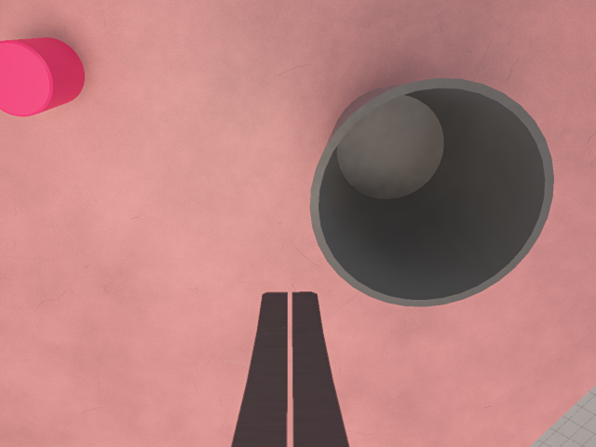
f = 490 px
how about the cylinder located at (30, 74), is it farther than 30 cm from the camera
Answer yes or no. no
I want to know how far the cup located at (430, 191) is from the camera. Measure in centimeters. 24.1 cm
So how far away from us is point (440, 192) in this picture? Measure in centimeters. 23.4 cm
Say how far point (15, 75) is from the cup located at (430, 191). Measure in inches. 7.4 in
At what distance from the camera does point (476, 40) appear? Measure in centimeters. 22.6 cm
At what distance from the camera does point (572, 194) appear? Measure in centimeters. 25.5 cm
